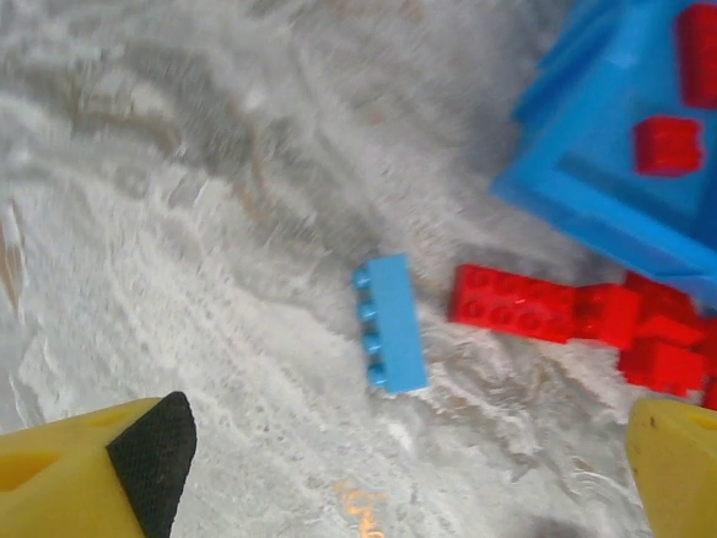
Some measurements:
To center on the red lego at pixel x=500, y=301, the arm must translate right.
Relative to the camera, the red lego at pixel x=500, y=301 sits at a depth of 253 millimetres.
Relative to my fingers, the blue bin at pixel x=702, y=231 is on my right.
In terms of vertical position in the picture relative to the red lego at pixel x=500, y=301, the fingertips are further down.
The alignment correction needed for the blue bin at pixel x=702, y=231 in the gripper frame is 183 millimetres to the right and 48 millimetres down.
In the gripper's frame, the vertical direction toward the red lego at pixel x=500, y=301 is down.
